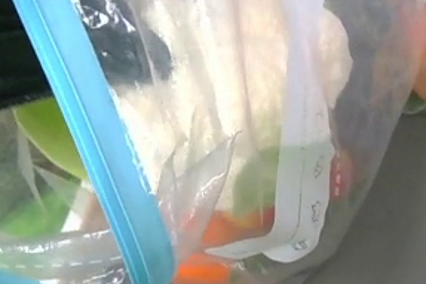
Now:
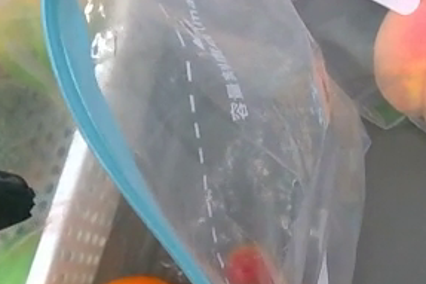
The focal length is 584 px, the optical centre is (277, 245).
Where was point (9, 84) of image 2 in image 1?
hidden
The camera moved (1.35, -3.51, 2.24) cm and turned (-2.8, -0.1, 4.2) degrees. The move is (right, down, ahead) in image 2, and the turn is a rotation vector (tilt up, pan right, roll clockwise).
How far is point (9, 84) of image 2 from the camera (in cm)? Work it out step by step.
Match in image 1: hidden, so can't triangulate
Estimated depth ~ 29.2 cm
